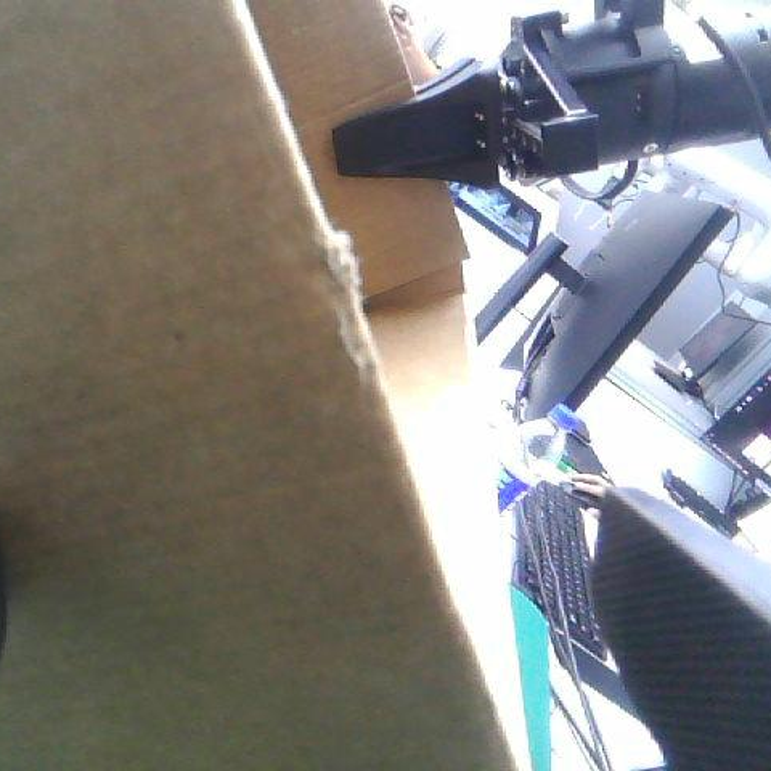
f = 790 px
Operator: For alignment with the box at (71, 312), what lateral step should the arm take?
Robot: It's 1.2 in left.
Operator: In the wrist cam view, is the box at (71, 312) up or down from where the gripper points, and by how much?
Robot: Approximately 1.6 in up.
